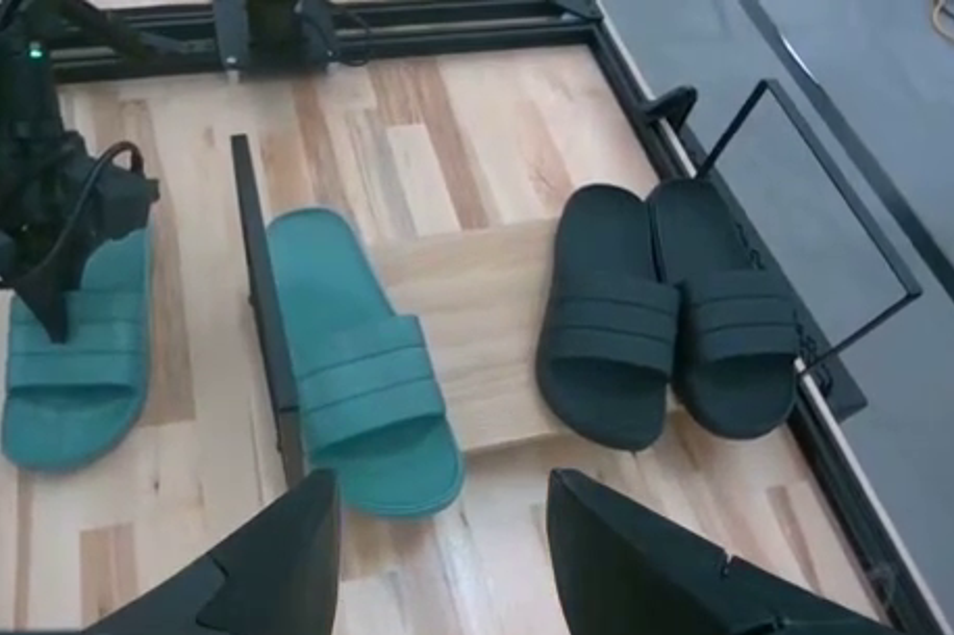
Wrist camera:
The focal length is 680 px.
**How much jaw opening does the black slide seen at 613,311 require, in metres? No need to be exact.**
0.09 metres

